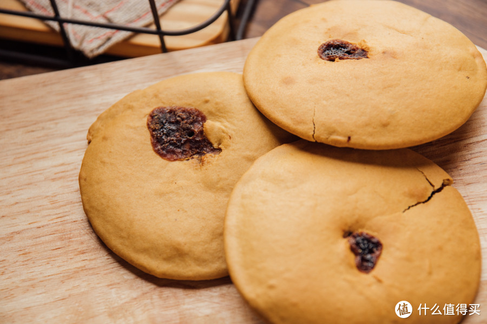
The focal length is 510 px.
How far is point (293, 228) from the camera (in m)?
0.181
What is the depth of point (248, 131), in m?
0.212
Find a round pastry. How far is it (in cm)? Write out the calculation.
Location: (173, 170)
Edge pixels: (129, 261), (222, 73)
Apparent span = √((222 − 129)² + (261 − 73)²) = 210 px
Actual span ≈ 8.7 cm
Depth = focal length × actual span / apparent span = 510 × 8.7 / 210 = 21.1 cm
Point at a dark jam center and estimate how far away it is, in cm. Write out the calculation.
Location: (178, 133)
Edge pixels: (147, 117), (219, 152)
Apparent span = √((219 − 147)² + (152 − 117)²) = 80 px
Actual span ≈ 3.4 cm
Depth = focal length × actual span / apparent span = 510 × 3.4 / 80 = 21.7 cm
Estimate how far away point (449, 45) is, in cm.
20.8
